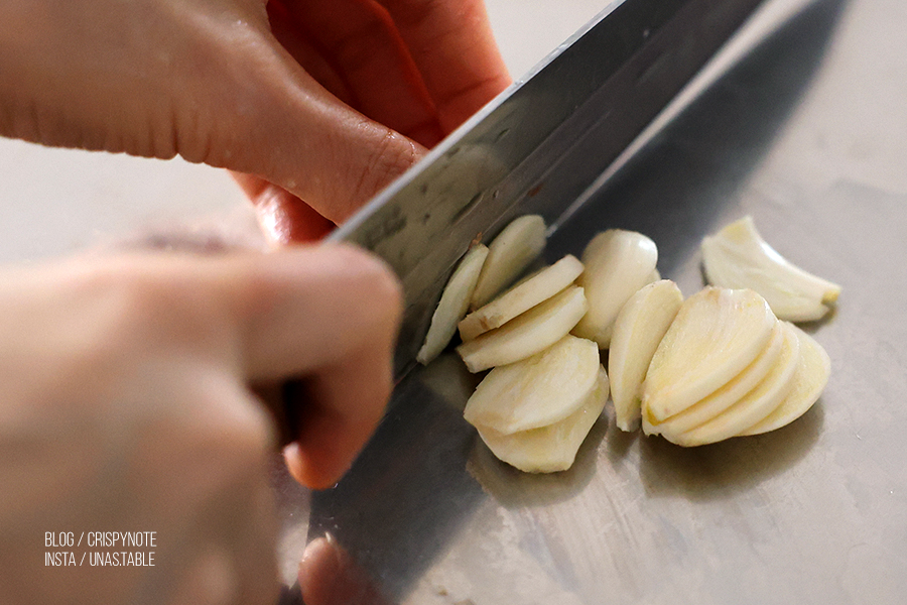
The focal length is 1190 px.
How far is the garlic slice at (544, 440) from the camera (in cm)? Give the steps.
Edge pixels: (482, 439), (608, 378)
Physical size ≈ 2.3 cm
Size in pixels = √((608 − 482)² + (439 − 378)²) = 140 px
Depth = focal length × physical size ÷ size in pixels = 1190 × 2.3 ÷ 140 = 19.6 cm
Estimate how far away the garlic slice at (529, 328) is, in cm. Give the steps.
Edge pixels: (466, 365), (586, 301)
Physical size ≈ 2.3 cm
Size in pixels = √((586 − 466)² + (365 − 301)²) = 136 px
Depth = focal length × physical size ÷ size in pixels = 1190 × 2.3 ÷ 136 = 20.1 cm
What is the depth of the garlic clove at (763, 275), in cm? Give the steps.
Edge pixels: (710, 235), (818, 319)
Physical size ≈ 2.5 cm
Size in pixels = √((818 − 710)² + (319 − 235)²) = 137 px
Depth = focal length × physical size ÷ size in pixels = 1190 × 2.5 ÷ 137 = 21.7 cm
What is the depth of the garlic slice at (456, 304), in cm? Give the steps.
Edge pixels: (480, 243), (426, 364)
Physical size ≈ 2.3 cm
Size in pixels = √((480 − 426)² + (364 − 243)²) = 133 px
Depth = focal length × physical size ÷ size in pixels = 1190 × 2.3 ÷ 133 = 20.6 cm
